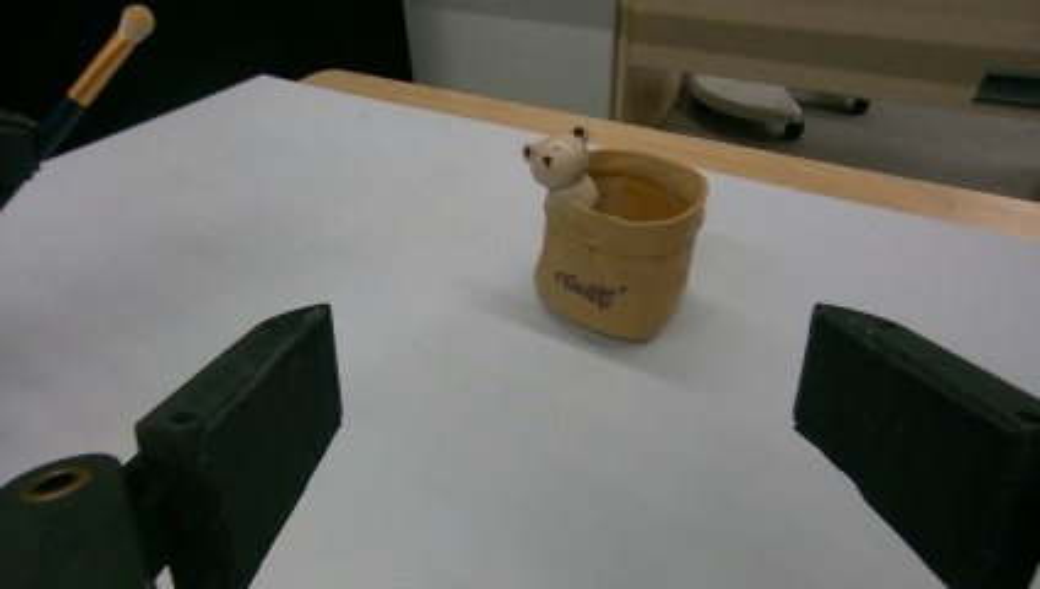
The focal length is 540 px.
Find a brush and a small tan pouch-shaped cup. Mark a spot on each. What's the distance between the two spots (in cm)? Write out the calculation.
Brush: at (104, 57), depth: about 21.8 cm
Small tan pouch-shaped cup: at (621, 251), depth: about 24.3 cm
Difference across the image: about 23.1 cm
Depth difference = 24.3 - 21.8 = 2.5 cm
Total distance = sqrt(difference across the image^2 + depth difference^2) = sqrt(23.1^2 + 2.5^2) = 23.2 cm
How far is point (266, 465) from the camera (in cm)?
7.0
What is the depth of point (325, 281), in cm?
33.4
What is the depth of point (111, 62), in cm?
21.9
